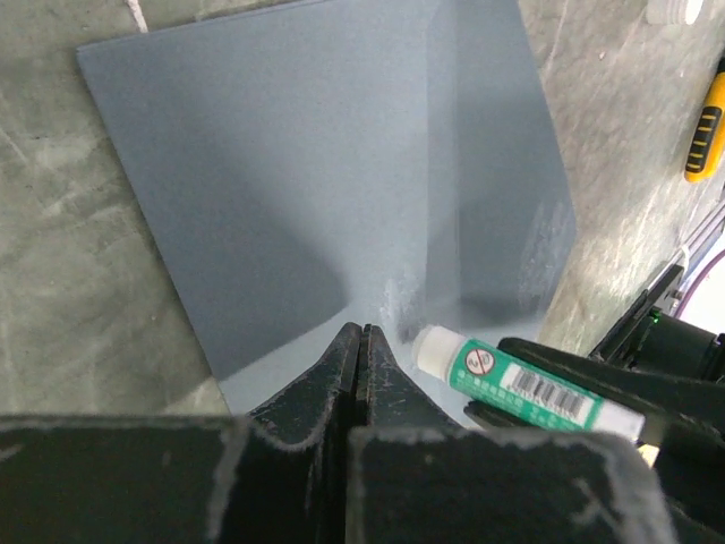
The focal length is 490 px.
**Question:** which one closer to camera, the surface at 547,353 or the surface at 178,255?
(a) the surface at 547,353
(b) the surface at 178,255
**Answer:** b

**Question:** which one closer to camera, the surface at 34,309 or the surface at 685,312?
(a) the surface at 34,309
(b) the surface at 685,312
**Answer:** a

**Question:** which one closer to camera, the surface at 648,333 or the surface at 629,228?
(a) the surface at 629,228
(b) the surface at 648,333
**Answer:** a

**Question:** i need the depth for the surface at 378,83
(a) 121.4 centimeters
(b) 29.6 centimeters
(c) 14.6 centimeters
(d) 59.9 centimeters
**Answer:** c

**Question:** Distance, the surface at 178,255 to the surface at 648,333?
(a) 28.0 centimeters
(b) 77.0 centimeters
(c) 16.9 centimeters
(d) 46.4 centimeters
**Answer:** d

